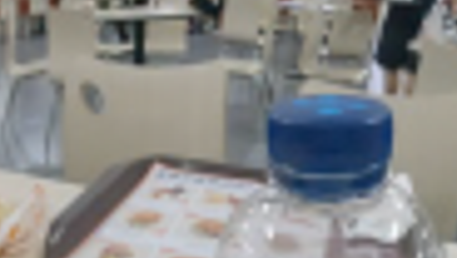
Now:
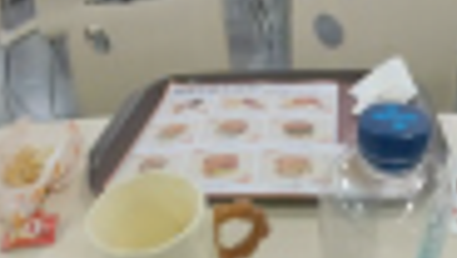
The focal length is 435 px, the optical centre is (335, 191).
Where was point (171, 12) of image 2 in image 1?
[171, 85]
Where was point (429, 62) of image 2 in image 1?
[435, 181]
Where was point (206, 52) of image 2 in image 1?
[201, 134]
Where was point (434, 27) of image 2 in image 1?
[445, 143]
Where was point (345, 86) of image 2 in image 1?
hidden
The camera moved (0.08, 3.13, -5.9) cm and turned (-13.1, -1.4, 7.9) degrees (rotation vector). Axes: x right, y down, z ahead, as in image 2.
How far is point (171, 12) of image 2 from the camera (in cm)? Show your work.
Match in image 1: (171, 85)
Lens distortion: too large to triangulate
Depth by eye ≈ 73.6 cm
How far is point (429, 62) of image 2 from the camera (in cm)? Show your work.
Match in image 1: (435, 181)
Lens distortion: too large to triangulate
Depth by eye ≈ 82.7 cm
